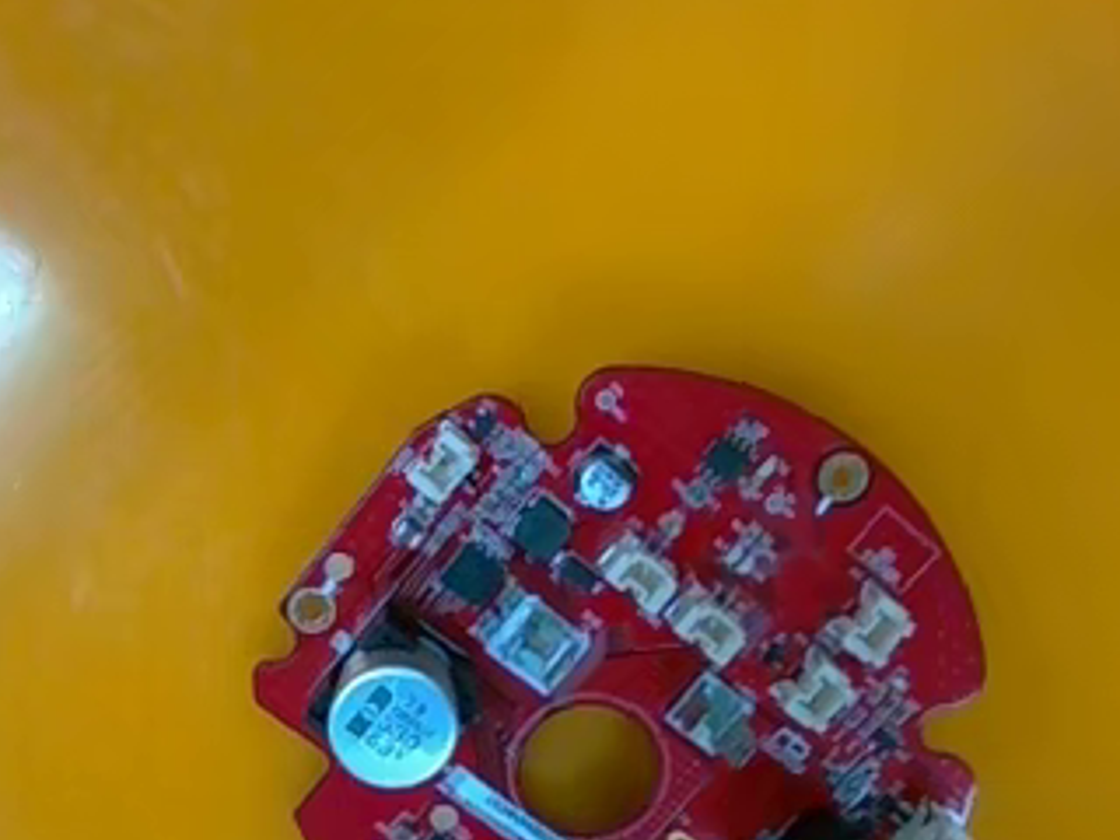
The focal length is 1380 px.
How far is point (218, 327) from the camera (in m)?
0.18
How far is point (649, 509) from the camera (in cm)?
17.3
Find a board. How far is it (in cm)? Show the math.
Pixel: (624, 694)
Endpoints: (296, 818), (966, 595)
Size in pixels = √((966 - 296)² + (818 - 595)²) = 706 px
Actual size ≈ 9.2 cm
Depth = focal length · actual size / size in pixels = 1380 · 9.2 / 706 = 18.0 cm
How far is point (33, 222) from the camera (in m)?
0.17
